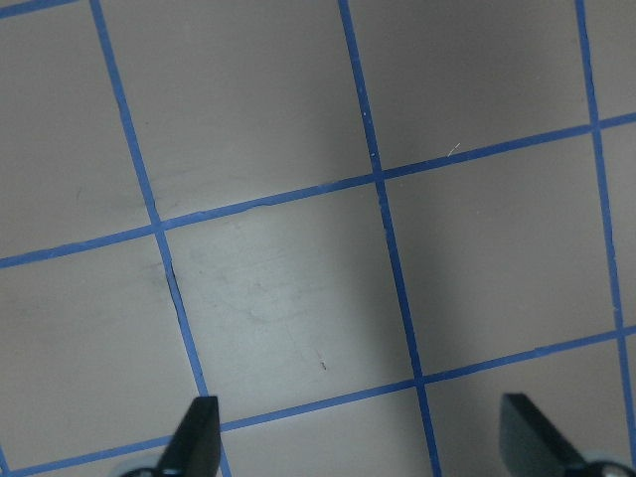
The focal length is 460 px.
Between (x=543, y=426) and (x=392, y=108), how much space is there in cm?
40.6

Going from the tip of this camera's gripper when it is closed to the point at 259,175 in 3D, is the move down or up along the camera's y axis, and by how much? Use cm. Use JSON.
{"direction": "up", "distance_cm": 12.4}

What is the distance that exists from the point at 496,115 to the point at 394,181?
12.8 centimetres

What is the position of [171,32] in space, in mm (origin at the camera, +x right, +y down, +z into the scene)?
(-151, -206, 460)

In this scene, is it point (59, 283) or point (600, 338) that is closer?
point (59, 283)

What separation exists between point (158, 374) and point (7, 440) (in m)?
0.188

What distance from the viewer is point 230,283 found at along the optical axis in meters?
0.500

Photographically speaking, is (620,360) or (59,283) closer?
(59,283)

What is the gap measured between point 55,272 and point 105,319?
0.072 m

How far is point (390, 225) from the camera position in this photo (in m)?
0.500

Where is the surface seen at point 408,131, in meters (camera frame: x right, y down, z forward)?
(0.092, -0.112, 0.487)

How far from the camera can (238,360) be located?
0.513 m

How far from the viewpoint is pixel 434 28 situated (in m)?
0.473

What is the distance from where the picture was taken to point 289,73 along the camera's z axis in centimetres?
47.2

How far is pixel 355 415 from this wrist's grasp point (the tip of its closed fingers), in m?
0.399

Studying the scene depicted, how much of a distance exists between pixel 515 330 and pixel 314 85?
352mm

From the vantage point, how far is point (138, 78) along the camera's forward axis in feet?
1.525

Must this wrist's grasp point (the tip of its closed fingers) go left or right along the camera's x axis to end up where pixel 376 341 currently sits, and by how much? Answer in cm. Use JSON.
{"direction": "right", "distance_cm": 4.9}

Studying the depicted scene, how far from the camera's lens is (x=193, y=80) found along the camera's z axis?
1.535 ft

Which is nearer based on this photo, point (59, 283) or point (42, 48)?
point (42, 48)

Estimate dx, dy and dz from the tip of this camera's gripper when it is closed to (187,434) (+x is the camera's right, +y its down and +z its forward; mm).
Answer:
(-48, -6, -39)

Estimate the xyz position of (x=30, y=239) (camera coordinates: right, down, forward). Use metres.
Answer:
(-0.307, 0.002, 0.482)

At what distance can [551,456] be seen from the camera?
0.367 ft

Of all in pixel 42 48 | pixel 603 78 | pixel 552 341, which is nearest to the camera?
pixel 42 48

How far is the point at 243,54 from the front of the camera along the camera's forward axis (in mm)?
467

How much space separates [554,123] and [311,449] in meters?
0.454

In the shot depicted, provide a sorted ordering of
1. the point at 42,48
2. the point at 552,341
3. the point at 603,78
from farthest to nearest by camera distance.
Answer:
the point at 552,341 > the point at 603,78 > the point at 42,48
